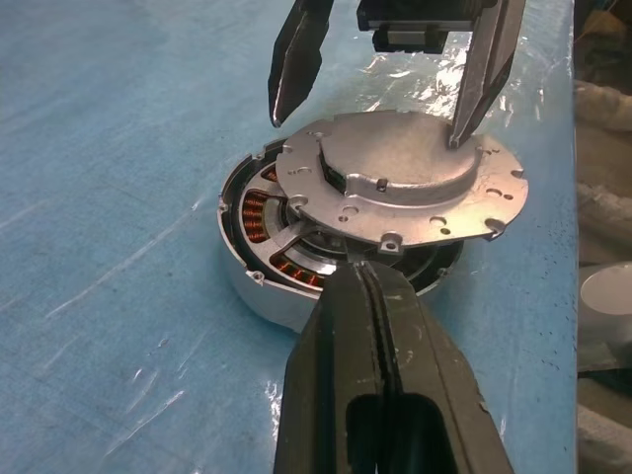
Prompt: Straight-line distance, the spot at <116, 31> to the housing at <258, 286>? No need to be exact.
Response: 0.30 meters

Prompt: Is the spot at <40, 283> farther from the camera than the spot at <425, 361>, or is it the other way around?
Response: the spot at <40, 283>

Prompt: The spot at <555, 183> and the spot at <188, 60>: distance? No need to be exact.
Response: 0.27 meters

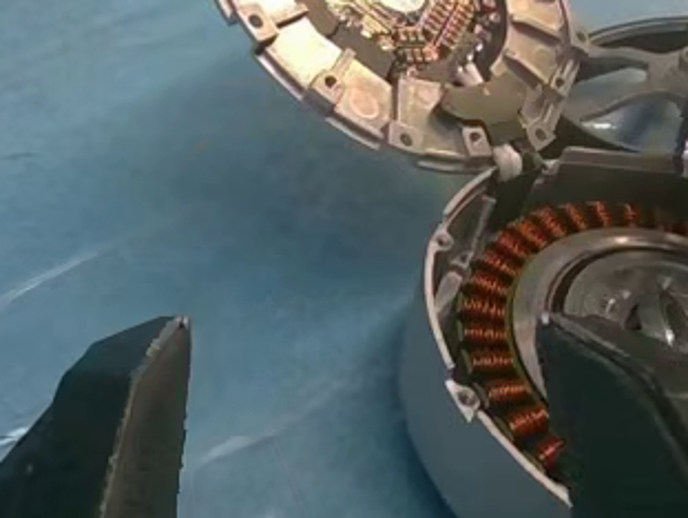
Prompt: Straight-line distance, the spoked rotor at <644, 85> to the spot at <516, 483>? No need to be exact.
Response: 0.12 meters

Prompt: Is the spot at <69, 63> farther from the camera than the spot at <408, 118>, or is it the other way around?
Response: the spot at <69, 63>

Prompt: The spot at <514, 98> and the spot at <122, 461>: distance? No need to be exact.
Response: 0.13 meters

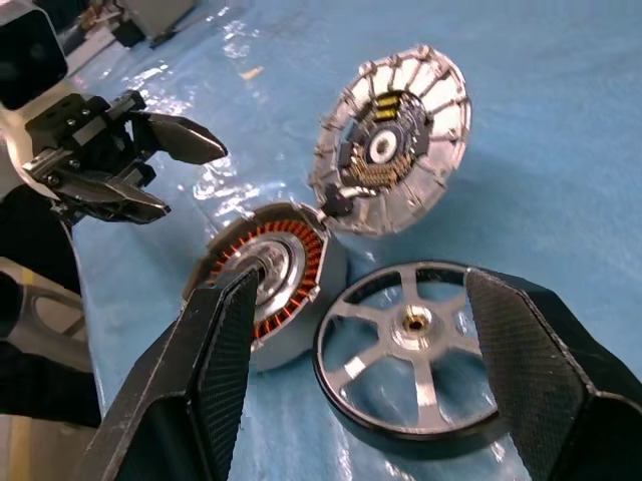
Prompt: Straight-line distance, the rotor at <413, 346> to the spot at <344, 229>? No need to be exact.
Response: 0.06 meters

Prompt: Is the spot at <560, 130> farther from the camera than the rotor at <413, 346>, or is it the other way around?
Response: the spot at <560, 130>

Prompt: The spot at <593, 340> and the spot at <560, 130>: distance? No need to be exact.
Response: 0.19 meters

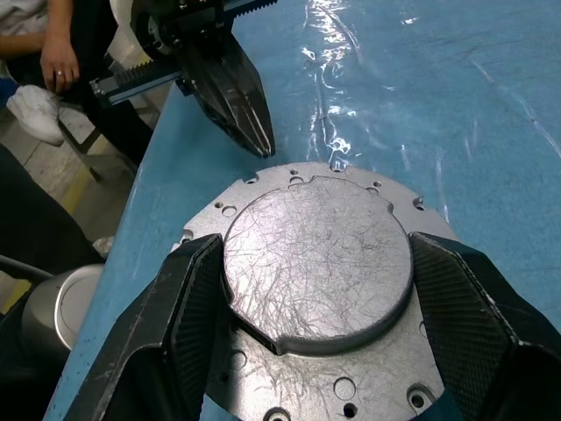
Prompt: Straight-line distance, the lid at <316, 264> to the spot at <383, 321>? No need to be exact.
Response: 0.02 meters

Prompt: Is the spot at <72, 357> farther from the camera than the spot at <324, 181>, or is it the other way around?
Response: the spot at <72, 357>

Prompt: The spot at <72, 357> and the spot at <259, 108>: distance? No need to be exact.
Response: 0.15 meters

